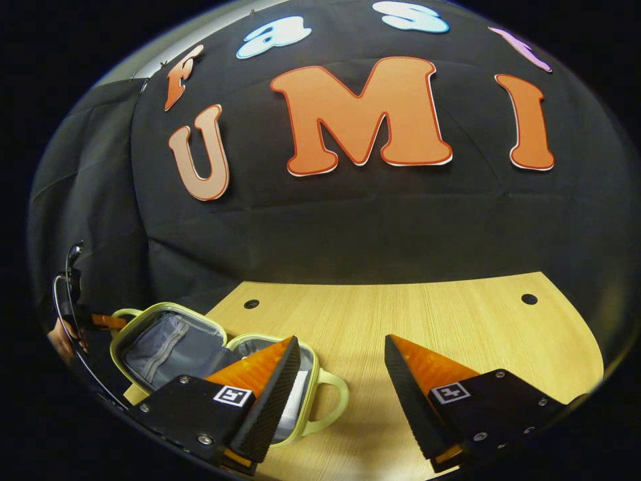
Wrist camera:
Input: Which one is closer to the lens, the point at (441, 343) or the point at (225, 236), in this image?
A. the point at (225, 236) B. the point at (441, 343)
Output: B
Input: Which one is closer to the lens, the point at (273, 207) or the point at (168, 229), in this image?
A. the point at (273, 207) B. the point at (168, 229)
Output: A
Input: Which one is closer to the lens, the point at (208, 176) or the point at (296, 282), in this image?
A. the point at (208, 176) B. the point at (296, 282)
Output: A
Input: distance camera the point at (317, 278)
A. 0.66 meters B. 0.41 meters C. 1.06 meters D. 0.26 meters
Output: A
